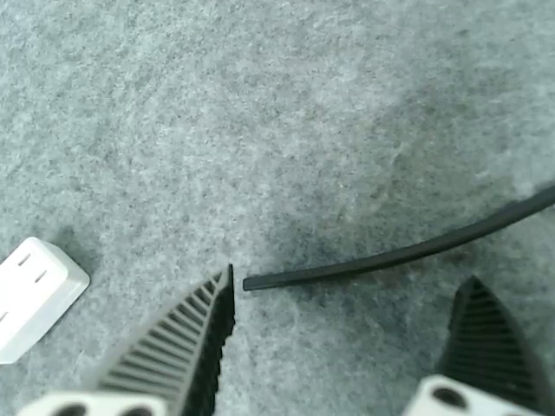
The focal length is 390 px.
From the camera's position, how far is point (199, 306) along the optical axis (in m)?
0.103

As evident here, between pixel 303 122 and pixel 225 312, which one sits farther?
pixel 303 122

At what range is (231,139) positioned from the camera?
7.04 inches

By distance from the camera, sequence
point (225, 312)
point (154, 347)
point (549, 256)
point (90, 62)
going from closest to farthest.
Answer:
point (154, 347) → point (225, 312) → point (549, 256) → point (90, 62)

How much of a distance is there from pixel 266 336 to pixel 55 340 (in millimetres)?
107

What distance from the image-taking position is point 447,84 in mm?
154

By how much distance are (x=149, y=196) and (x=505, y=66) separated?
0.159 m

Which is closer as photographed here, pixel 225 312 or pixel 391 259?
pixel 225 312

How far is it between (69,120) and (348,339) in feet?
0.586

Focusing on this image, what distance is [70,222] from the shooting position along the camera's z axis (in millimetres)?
196

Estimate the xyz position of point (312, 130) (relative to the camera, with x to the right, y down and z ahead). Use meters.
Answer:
(0.016, -0.034, 0.168)

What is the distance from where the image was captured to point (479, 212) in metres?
0.140

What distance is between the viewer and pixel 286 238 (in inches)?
6.33

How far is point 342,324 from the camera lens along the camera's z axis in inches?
5.76

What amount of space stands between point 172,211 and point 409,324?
4.37 inches

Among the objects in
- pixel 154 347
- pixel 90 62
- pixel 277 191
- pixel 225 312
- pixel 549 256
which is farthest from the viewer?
pixel 90 62

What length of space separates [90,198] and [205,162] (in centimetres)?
6.4

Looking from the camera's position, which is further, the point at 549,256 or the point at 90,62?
the point at 90,62

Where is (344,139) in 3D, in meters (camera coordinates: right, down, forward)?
(0.029, -0.029, 0.162)

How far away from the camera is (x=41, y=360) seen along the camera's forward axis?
0.610 feet

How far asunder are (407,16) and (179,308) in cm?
14.7

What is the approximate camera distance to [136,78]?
0.665 ft

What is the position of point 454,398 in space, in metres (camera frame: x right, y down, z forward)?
(0.032, 0.034, 0.070)
